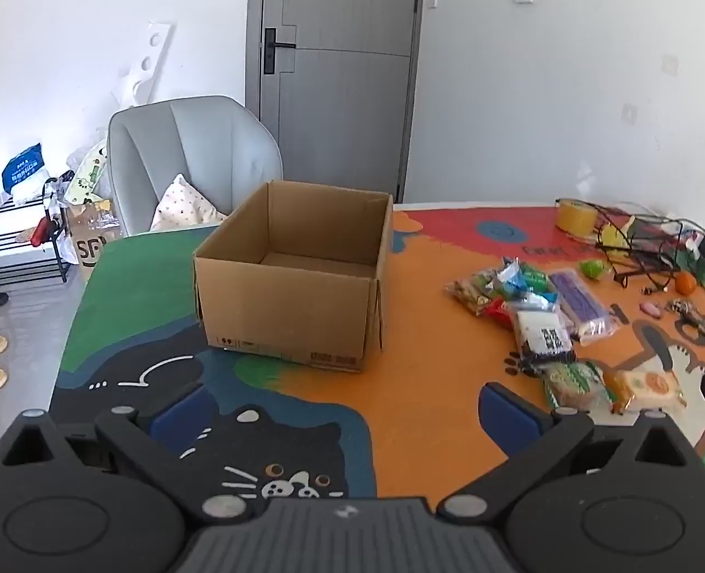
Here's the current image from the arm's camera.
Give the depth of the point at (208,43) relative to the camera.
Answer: 60.9 inches.
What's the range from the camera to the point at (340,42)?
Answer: 68.8 inches.
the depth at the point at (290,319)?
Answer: 13.0 inches.
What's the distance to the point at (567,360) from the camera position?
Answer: 14.5 inches.
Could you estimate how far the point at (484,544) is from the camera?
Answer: 1.9 inches.
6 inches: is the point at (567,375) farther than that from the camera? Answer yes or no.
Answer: Yes.
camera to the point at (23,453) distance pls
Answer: 2.6 inches.
